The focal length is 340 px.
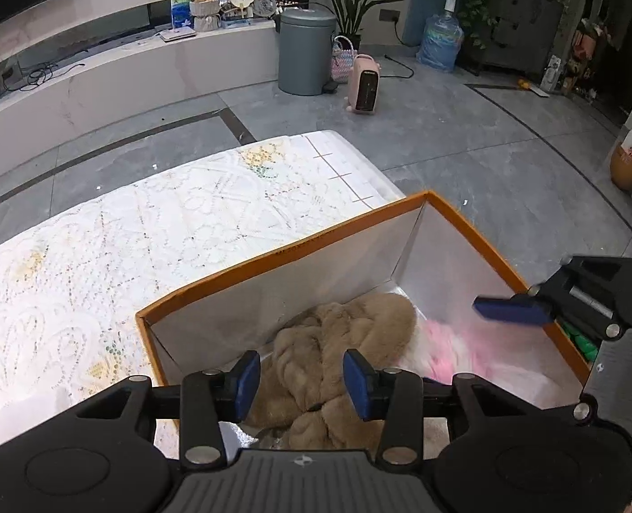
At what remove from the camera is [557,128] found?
5.469 ft

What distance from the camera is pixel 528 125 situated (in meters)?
1.559

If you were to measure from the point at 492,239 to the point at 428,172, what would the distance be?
32.3 centimetres

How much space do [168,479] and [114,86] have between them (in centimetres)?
145.2

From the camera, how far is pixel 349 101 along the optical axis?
1.266 meters

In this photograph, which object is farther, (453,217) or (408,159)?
(408,159)

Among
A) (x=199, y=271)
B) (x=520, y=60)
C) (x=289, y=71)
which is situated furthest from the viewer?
(x=520, y=60)

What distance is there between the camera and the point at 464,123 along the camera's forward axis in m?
1.386

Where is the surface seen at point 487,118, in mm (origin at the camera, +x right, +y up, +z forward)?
(890, 729, 1478)

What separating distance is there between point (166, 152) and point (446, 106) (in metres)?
1.300

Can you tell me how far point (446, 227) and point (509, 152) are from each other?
139.9 cm

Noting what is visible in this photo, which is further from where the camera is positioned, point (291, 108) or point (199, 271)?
point (291, 108)

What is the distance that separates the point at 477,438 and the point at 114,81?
4.824 feet

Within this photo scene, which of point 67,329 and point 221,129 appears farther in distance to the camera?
point 221,129

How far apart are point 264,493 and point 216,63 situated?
1.514 meters

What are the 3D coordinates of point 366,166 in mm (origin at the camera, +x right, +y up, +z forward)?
(65, 116, 419)

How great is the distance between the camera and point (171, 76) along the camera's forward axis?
1.155m

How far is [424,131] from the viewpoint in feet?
4.142

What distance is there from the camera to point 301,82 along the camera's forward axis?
130.8cm

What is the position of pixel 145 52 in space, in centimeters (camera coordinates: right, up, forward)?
(-65.1, 81.5, 101.0)

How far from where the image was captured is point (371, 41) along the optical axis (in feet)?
5.725

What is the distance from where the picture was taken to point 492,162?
1206 mm

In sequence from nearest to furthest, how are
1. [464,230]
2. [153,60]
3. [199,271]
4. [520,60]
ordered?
1. [464,230]
2. [199,271]
3. [153,60]
4. [520,60]
